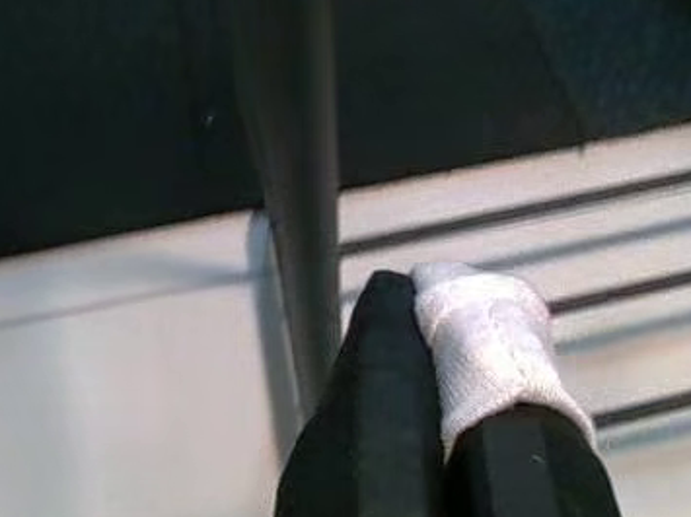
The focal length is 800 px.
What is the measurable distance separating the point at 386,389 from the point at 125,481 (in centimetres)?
75.0

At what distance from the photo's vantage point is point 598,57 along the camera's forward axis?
0.964 metres

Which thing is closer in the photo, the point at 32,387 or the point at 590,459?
the point at 590,459

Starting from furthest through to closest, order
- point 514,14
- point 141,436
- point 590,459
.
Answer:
point 514,14 > point 141,436 > point 590,459

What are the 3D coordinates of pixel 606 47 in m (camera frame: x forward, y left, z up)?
(0.970, -0.332, 0.267)

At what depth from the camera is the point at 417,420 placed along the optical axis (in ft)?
0.231

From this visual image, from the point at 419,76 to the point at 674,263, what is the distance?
0.366 m

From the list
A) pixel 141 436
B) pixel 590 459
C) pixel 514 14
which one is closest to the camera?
pixel 590 459

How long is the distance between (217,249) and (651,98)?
21.44 inches

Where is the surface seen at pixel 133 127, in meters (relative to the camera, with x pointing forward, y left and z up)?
(0.934, 0.248, 0.156)

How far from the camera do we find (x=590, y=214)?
34.41 inches

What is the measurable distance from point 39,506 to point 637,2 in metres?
0.908

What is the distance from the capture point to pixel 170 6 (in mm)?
1021

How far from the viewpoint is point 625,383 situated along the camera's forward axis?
0.785 metres

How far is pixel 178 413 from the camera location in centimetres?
79.2

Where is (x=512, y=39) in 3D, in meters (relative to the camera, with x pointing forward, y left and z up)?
(0.978, -0.215, 0.278)

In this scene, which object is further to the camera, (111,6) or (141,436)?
(111,6)

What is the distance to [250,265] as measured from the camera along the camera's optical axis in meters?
0.843

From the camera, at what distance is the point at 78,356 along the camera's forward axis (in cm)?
81.6

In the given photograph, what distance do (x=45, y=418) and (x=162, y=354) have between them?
0.407 feet

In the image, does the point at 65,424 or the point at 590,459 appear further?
the point at 65,424

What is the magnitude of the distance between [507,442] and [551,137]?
0.888 meters

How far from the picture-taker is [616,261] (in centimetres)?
84.4
